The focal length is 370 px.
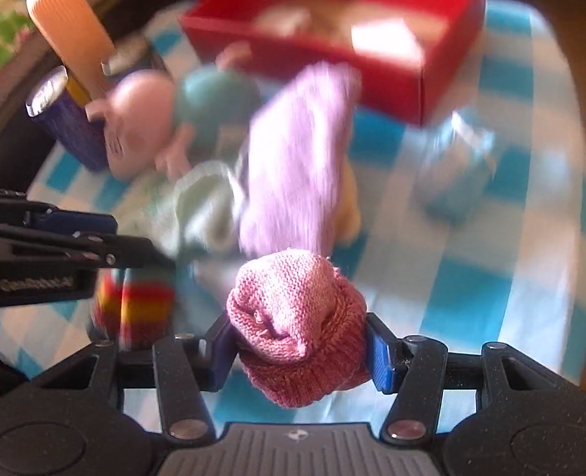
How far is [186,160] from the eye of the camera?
294 millimetres

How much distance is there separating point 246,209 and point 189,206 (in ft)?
0.165

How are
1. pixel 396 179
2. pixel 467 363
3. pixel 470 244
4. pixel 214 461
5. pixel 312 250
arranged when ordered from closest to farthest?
pixel 214 461 → pixel 467 363 → pixel 312 250 → pixel 470 244 → pixel 396 179

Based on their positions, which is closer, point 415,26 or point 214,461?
point 214,461

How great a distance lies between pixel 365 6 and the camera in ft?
1.275

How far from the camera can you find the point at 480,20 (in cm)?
31.2

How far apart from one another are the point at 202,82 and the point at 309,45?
0.094 m

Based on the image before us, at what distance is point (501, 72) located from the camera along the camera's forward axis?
0.972 ft

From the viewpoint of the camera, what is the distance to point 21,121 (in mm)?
420

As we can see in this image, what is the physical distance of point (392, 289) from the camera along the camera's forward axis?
0.812 ft

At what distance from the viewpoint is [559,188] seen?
240mm

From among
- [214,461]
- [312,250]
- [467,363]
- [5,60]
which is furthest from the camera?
[5,60]

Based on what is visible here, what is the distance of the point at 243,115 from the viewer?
0.952 ft

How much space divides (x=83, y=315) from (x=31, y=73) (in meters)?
0.389

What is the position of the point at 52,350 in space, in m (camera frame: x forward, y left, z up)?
(0.288, 0.229, -0.107)

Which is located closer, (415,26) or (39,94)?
(39,94)

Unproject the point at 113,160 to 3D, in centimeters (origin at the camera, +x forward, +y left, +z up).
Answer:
(31.1, 16.6, 7.1)

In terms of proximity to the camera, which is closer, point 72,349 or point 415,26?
point 72,349

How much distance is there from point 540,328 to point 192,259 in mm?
264

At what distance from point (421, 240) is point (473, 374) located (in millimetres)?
185

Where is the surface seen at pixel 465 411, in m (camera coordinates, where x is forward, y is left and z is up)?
(0.201, -0.110, -0.111)

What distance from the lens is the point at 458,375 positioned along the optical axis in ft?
0.268

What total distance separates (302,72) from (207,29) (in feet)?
0.397
